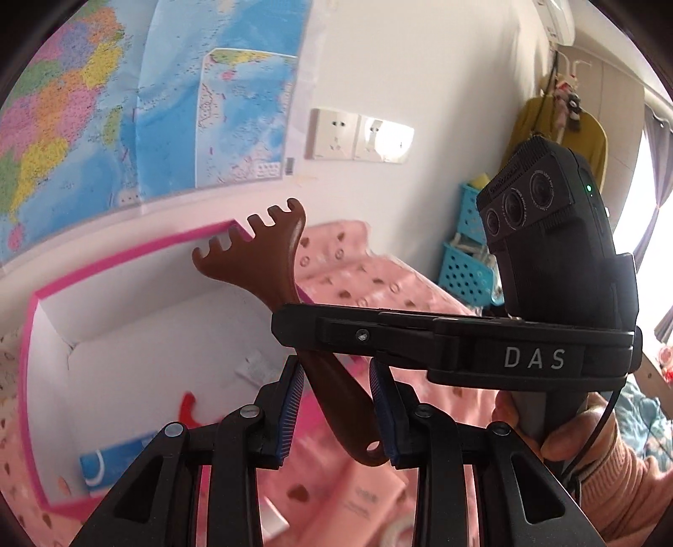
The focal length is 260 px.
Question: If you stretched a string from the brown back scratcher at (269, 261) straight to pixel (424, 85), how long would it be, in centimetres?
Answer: 54.1

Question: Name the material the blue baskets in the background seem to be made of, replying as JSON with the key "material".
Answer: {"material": "plastic"}

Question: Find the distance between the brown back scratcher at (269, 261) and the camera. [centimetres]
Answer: 12.5

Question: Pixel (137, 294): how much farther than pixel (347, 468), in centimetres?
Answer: 4.6

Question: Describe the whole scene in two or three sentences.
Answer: A brown hand-shaped tool is in front of the camera, near a hand holding a black device marked DAS. Behind it, a white open box with pink edges sits on a pink patterned cloth. A colorful map and electrical outlets are on the white wall, and blue baskets stand in the background.

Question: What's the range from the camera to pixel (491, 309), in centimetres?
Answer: 82.0

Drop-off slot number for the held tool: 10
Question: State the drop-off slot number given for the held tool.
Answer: Slot 10

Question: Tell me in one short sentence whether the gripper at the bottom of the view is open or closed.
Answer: The gripper is open, with a gap between its fingers.

